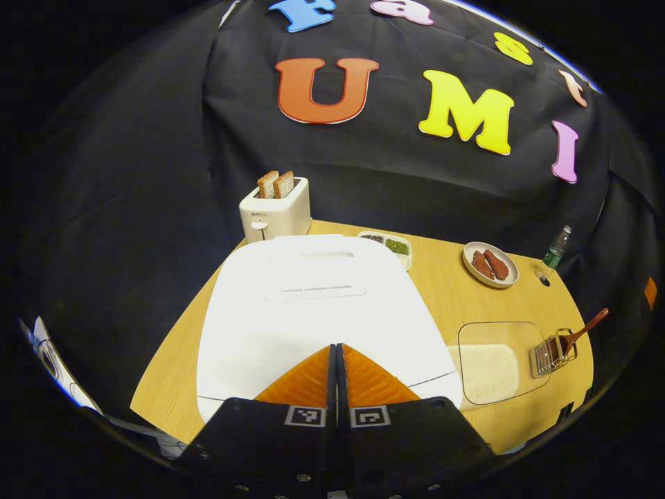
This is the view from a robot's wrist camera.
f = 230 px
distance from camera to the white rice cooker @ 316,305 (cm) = 21.1
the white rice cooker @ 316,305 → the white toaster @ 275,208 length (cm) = 27.1
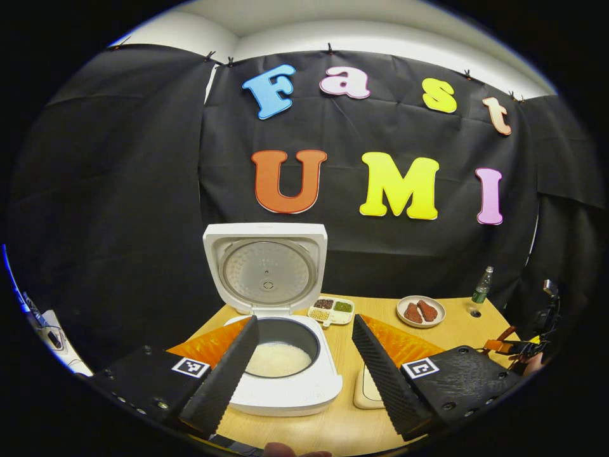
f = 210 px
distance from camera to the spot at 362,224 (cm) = 77.7
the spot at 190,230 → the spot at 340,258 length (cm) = 65.0
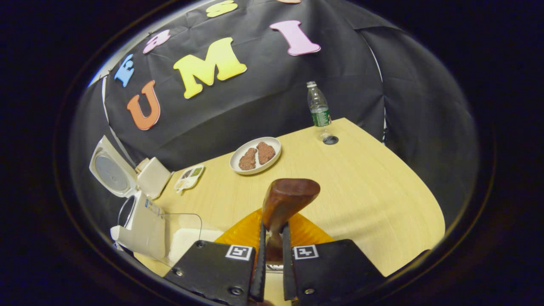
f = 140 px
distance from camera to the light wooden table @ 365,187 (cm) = 24.2
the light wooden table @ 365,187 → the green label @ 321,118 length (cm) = 26.3
